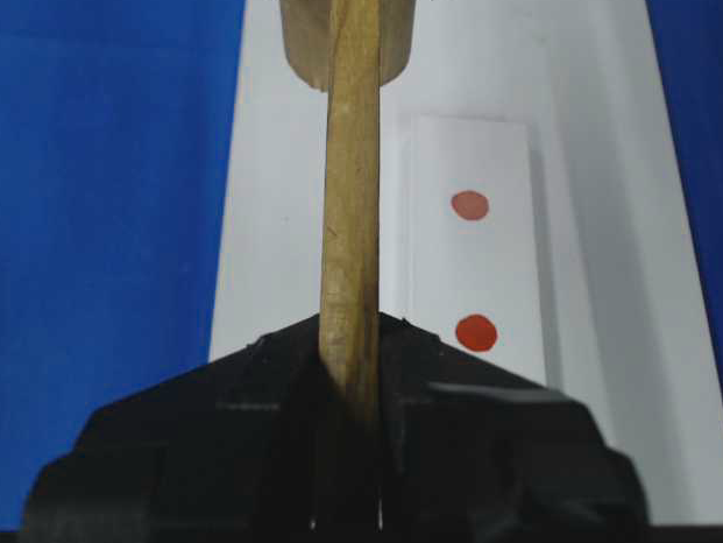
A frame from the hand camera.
**Question:** Need the farther of the flat handle near 351,167 and the raised white block near 493,260 from the camera.
**Answer:** the raised white block

**Question:** Is point 524,343 located more distant from the camera compared to point 83,21? Write 1 for yes and 0 for no.
**Answer:** 0

**Question:** Given point 36,321 and point 710,146, return the one closer to the camera.
**Answer:** Point 36,321 sits closer.

**Question:** What is the distance between the camera and point 317,268 in cm?
**Answer:** About 34.1 centimetres.

